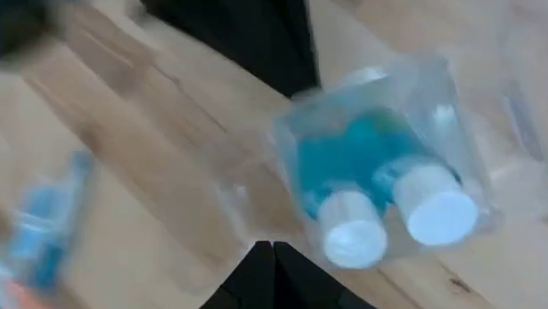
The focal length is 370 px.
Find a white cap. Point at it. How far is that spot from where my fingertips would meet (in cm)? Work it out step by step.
Where the fingertips would meet: pixel (272, 255), depth ≈ 10.9 cm
White cap: pixel (348, 219), depth ≈ 13.5 cm
Forward = object depth - fingertip depth = 13.5 - 10.9 = 2.6 cm
Right of the fingertips ≈ 3.0 cm
Down from the fingertips ≈ -0.9 cm
Total distance = √(forward² + right² + down²) = √(2.6² + 3.0² + (-0.9)²) = 4.1 cm
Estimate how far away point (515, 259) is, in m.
0.195
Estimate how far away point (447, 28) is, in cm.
20.1
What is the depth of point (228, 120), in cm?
23.6
